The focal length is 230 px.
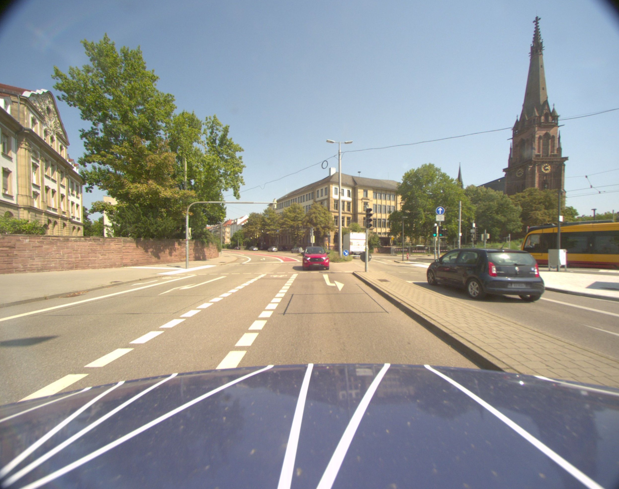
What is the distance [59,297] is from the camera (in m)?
8.05

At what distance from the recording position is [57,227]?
116ft

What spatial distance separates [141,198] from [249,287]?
52.3 feet

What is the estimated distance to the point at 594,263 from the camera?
15583 millimetres

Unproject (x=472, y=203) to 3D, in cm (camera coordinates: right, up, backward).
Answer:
(3743, 948, -5209)

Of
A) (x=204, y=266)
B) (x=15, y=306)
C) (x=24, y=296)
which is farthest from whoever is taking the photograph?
(x=204, y=266)

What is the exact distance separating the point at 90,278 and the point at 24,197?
2786 centimetres

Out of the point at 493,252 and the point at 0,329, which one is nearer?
the point at 0,329

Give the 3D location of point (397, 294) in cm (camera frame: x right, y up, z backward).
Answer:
(282, -162, -717)

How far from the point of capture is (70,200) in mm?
42201

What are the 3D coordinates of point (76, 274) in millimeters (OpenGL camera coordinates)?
(-14170, -1840, -13797)

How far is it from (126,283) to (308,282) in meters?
8.76

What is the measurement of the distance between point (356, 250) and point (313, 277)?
1537 centimetres

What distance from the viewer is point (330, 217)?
183ft

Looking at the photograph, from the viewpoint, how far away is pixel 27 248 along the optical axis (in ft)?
43.7

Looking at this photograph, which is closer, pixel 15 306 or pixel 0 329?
pixel 0 329

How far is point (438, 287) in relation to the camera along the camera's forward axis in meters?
7.97

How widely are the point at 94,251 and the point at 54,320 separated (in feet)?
44.6

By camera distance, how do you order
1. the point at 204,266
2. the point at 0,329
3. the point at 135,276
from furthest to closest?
the point at 204,266, the point at 135,276, the point at 0,329

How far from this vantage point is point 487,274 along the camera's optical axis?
589 centimetres

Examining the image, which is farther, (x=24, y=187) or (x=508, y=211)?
(x=508, y=211)

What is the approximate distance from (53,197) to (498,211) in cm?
8281

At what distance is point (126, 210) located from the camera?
1792cm
